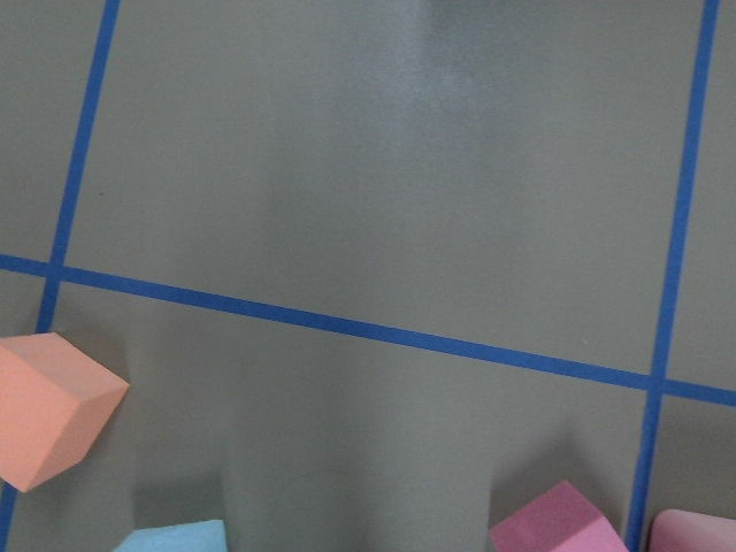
depth from camera for the spot at [148, 385]
Answer: It's roughly 348 millimetres from the lens.
depth from camera for the spot at [129, 472]
Answer: It's roughly 346 millimetres from the lens.
depth from camera for the spot at [38, 383]
Answer: It's roughly 289 millimetres from the lens.
depth from camera for the spot at [483, 21]
Answer: It's roughly 354 millimetres from the lens.
depth from camera for the spot at [82, 480]
Answer: It's roughly 346 millimetres from the lens.
depth from camera for the spot at [408, 485]
Answer: It's roughly 343 millimetres from the lens.
Along the viewing direction, how far away is the spot at [14, 186]?
Answer: Somewhere near 355 millimetres.
